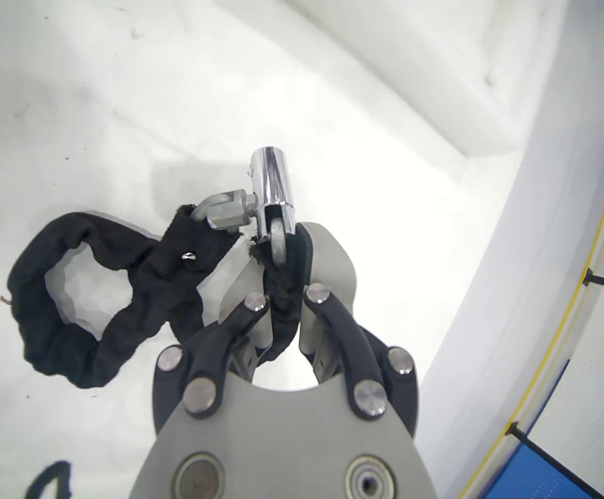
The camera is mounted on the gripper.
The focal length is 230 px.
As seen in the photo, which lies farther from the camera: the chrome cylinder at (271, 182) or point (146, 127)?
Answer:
point (146, 127)
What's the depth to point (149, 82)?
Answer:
5.1 inches
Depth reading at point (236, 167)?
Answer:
6.1 inches
